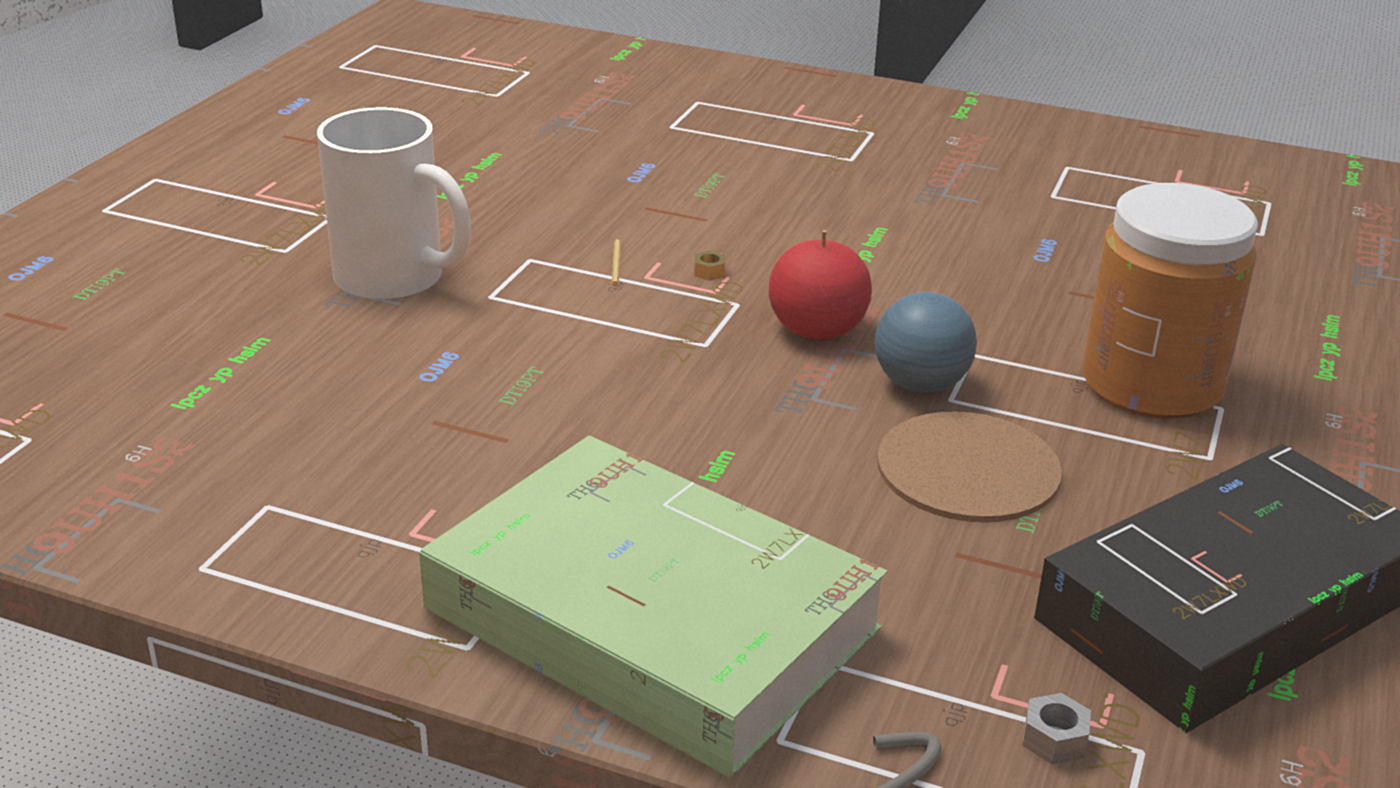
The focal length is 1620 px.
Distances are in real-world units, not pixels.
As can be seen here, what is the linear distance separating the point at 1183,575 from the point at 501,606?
0.30m

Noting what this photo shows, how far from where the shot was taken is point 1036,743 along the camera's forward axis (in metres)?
0.68

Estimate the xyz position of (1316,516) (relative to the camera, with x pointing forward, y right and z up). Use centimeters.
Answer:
(76.3, 29.0, -5.8)

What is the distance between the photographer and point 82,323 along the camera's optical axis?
95.9 centimetres

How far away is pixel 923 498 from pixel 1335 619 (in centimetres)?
20.3

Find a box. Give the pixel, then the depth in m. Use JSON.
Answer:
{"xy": [1226, 584], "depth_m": 0.719}

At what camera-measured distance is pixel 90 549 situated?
779 millimetres

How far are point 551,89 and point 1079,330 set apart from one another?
1.655 ft

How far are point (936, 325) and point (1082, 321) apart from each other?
15.2 cm

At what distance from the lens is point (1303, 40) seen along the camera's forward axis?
3.23 m

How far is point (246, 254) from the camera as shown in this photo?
3.405ft

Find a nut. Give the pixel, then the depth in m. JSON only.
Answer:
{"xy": [1061, 718], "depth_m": 0.689}

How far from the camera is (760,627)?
0.69 meters

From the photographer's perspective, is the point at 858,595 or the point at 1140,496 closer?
the point at 858,595

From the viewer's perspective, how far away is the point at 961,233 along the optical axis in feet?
3.57

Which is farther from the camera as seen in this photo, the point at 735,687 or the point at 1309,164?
the point at 1309,164

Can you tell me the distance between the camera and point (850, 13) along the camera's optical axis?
129.74 inches

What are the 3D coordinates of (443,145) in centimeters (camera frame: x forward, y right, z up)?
(118.9, -18.8, 18.2)

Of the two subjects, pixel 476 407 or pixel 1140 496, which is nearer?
pixel 1140 496
